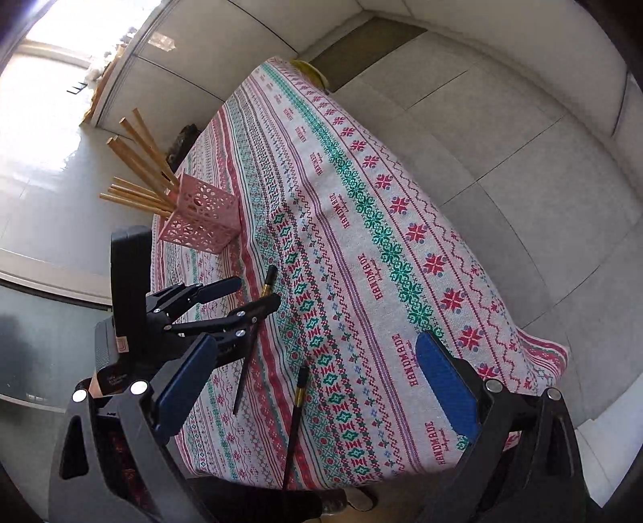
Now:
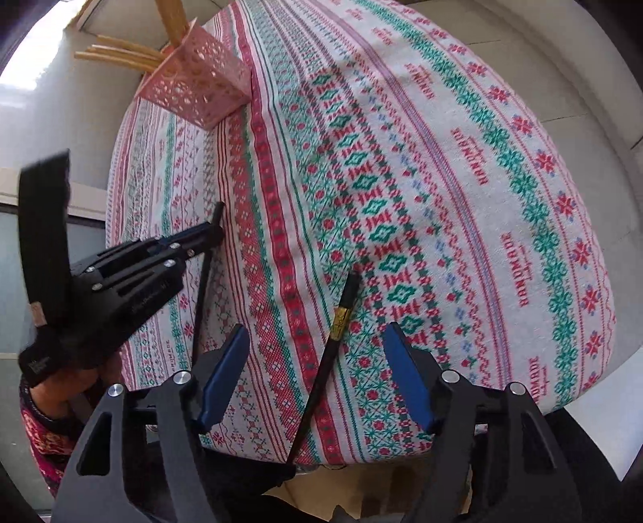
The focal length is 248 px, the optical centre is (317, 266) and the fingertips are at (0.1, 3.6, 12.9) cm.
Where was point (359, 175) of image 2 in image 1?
[302, 301]
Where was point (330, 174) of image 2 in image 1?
[287, 300]
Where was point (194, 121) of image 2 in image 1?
[205, 249]
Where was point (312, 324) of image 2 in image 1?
[287, 396]
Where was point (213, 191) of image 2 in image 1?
[226, 305]
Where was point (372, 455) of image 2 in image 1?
[330, 482]
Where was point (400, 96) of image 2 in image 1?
[327, 230]
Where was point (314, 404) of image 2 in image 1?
[292, 445]
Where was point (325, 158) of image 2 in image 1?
[285, 287]
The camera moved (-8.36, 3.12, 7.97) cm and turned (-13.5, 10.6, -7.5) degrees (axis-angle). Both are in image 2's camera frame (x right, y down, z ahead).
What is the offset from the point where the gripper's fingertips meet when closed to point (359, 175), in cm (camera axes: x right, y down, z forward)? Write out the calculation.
In image 1: (302, 301)
Lens distortion: small
Corrected for the turn = (302, 301) rotated by (13.5, -10.6, 7.5) degrees = (254, 237)
Shift in x = 254 - 359 = -105 px
Pixels from centre = 254 - 317 = -63 px
Depth = (focal length × move right - pixels from centre × move ahead) / shift = (248 × (-8.36) - (-63) × 7.97) / (-105) = (-2073.28 - (-502.11)) / (-105) = -1571.17 / (-105) = 15.0 cm
Right of the camera ≈ 2.7 cm
Down from the camera ≈ -5.8 cm
Offset = (right, down, depth) - fingertips = (2.7, -5.8, 15.0) - (0.1, 3.6, 12.9) = (2.6, -9.4, 2.1) cm
Would closing now pinch that exact spot? no
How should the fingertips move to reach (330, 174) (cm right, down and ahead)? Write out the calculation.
In image 1: (287, 300)
Lens distortion: small
Corrected for the turn = (287, 300) rotated by (13.5, -10.6, 7.5) degrees = (238, 234)
Shift in x = 238 - 330 = -92 px
Pixels from centre = 238 - 317 = -79 px
Depth = (focal length × move right - pixels from centre × move ahead) / shift = (248 × (-8.36) - (-79) × 7.97) / (-92) = (-2073.28 - (-629.63)) / (-92) = -1443.65 / (-92) = 15.7 cm
Right of the camera ≈ 0.9 cm
Down from the camera ≈ -6.1 cm
Offset = (right, down, depth) - fingertips = (0.9, -6.1, 15.7) - (0.1, 3.6, 12.9) = (0.8, -9.7, 2.8) cm
Would closing now pinch that exact spot? no
